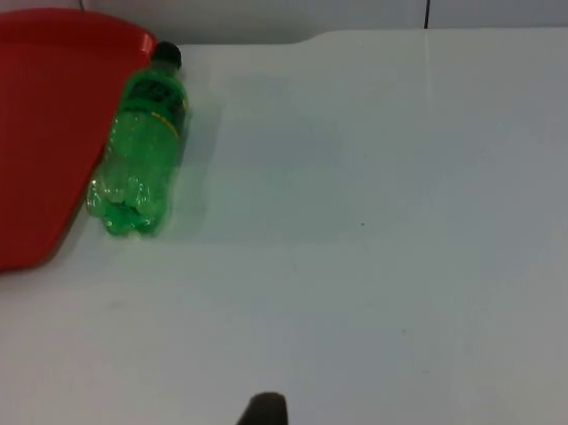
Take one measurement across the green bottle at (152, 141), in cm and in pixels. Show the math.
Actual size ≈ 6.2 cm
Edges: (110, 131), (180, 148)
Size in pixels = √((180 − 110)² + (148 − 131)²) = 72 px
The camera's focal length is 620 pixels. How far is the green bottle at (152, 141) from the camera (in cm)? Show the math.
Depth = focal length × actual size / size in pixels = 620 × 6.2 / 72 = 53.4 cm
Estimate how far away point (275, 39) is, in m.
0.751
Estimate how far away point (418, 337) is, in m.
0.459
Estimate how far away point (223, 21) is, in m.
0.736
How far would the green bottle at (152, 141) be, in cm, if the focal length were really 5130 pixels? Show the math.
Depth = focal length × actual size / size in pixels = 5130 × 6.2 / 72 = 441.8 cm
